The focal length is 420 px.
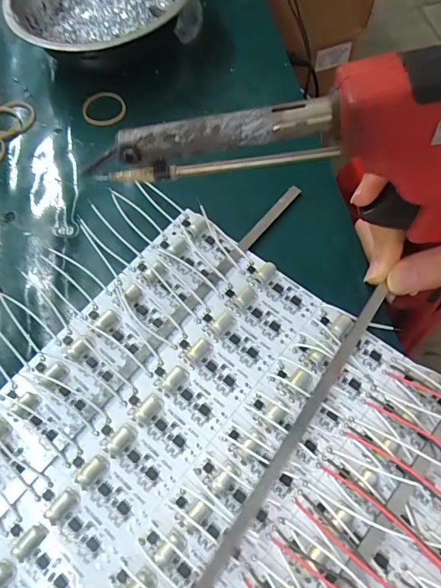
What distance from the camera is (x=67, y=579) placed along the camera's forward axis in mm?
169

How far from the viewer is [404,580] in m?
0.165

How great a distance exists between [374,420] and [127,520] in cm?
11.8

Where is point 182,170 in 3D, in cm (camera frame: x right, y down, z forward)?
(-1.7, -5.5, 18.9)

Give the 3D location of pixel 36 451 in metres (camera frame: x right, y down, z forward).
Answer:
(-0.083, 0.072, 0.188)

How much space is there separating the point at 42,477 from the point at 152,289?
103 millimetres

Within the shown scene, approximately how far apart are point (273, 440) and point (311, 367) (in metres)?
0.040

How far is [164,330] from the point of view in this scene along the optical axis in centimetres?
21.2

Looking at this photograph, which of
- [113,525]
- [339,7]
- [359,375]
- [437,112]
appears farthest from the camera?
[339,7]

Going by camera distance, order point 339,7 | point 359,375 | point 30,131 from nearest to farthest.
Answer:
1. point 359,375
2. point 30,131
3. point 339,7

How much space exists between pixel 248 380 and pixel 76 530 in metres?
0.099

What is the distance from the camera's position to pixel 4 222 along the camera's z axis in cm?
25.4

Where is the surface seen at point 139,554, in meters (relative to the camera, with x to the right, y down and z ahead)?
(-0.034, 0.108, 0.172)

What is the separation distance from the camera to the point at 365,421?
0.193 m

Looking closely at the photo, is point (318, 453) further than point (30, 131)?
No

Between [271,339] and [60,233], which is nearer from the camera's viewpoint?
[271,339]

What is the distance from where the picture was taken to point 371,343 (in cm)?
20.9

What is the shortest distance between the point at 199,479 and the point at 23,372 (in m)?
0.100

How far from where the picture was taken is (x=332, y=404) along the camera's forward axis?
7.75 inches

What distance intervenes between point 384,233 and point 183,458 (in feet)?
0.484

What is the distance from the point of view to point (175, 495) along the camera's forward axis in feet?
0.595

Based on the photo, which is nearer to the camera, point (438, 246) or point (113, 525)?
point (113, 525)

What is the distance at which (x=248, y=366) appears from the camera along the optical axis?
0.206 meters
